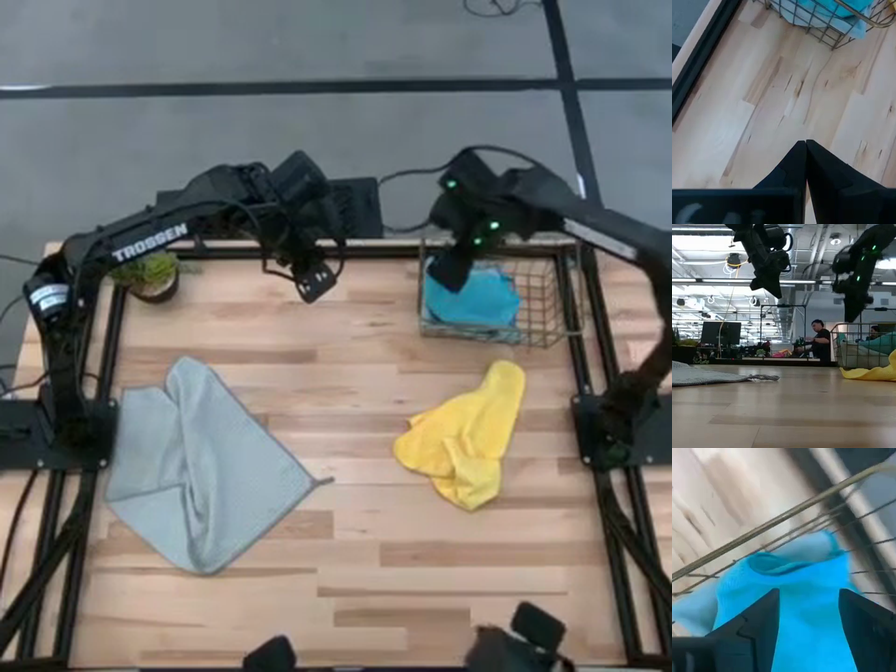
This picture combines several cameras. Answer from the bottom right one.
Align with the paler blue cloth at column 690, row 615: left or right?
Left.
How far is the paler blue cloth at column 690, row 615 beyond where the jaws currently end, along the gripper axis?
Approximately 0.044 m.
